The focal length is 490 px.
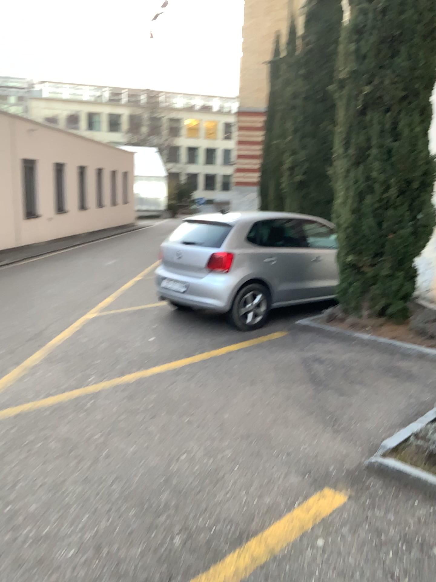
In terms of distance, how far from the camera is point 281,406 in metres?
3.87

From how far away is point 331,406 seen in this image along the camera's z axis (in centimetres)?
388

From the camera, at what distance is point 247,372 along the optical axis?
469 centimetres

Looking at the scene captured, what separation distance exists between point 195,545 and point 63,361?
3022 mm

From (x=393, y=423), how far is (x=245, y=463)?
4.15 feet

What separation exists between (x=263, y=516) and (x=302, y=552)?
27 centimetres

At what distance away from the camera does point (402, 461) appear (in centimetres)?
293

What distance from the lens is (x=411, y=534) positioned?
239 centimetres

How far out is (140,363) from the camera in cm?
489

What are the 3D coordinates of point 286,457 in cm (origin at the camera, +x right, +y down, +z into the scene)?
(44, 109, 308)

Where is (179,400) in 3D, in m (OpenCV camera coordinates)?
(-0.31, 0.94, 3.95)

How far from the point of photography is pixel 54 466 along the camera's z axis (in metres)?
2.93

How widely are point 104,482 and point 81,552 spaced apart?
567mm

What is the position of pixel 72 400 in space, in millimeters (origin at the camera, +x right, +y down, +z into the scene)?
(-1170, 935, 3934)

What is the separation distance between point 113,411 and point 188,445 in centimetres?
79

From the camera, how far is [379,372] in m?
4.75

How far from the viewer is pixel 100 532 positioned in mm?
2354
